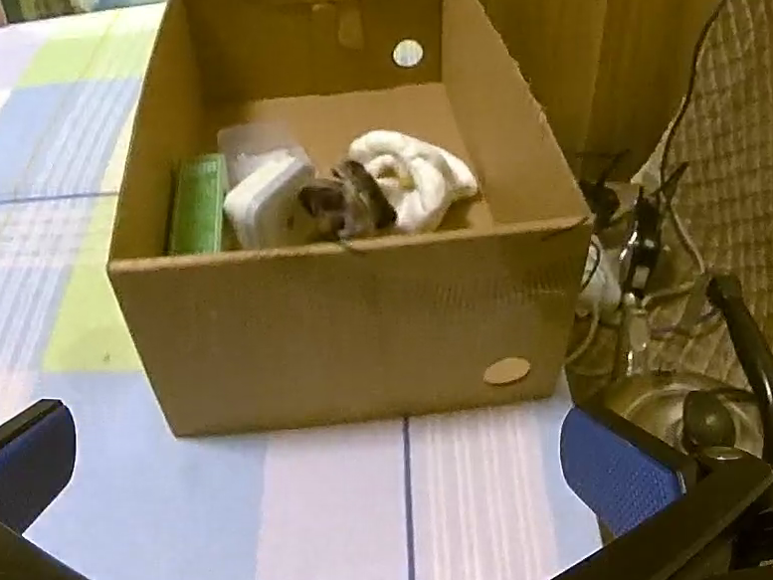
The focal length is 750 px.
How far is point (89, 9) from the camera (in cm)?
79.7
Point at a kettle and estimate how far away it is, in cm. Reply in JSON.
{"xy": [699, 397], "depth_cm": 49.2}
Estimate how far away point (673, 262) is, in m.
0.864
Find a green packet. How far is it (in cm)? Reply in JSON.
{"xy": [197, 203], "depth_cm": 44.7}
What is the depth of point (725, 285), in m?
0.460
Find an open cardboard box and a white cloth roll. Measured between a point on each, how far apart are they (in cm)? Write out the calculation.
Open cardboard box: at (321, 327), depth: about 33.4 cm
White cloth roll: at (421, 173), depth: about 45.8 cm
Difference in the image plane: about 10.0 cm
Depth difference = 45.8 - 33.4 = 12.4 cm
Total distance = sqrt(difference in the image plane^2 + depth difference^2) = sqrt(10.0^2 + 12.4^2) = 15.9 cm
